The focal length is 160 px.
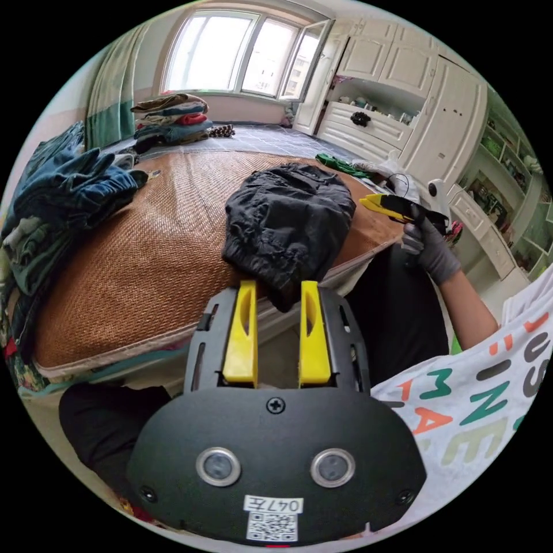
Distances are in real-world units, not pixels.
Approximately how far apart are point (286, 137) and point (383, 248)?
187.6 centimetres

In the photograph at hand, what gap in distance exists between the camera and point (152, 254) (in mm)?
194

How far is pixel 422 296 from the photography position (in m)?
0.301

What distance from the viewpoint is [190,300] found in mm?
188

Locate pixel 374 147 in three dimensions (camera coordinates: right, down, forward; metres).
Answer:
(1.055, -1.443, 1.212)

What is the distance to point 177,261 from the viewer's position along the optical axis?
0.203m

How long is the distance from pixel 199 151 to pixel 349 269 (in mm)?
825

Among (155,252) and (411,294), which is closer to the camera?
(155,252)

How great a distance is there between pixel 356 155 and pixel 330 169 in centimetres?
116.3

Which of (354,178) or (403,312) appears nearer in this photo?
(403,312)

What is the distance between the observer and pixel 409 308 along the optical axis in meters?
0.298

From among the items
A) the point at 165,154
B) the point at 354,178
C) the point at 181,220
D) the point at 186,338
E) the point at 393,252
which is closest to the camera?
the point at 186,338

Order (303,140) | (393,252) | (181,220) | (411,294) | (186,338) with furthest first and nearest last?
1. (303,140)
2. (393,252)
3. (411,294)
4. (181,220)
5. (186,338)

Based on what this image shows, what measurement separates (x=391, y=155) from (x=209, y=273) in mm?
1980

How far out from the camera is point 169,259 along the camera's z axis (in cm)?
20.0

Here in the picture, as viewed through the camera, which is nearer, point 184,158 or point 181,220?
point 181,220

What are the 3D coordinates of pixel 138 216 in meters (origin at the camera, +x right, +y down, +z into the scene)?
(-0.268, -0.123, 0.227)

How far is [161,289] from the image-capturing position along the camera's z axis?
0.592 feet

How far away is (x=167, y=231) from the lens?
0.732 ft

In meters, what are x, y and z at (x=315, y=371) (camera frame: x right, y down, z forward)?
(0.017, 0.040, 0.063)

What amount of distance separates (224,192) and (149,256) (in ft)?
0.803

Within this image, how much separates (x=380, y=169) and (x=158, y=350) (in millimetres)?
1625

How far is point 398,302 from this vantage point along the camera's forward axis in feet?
1.031
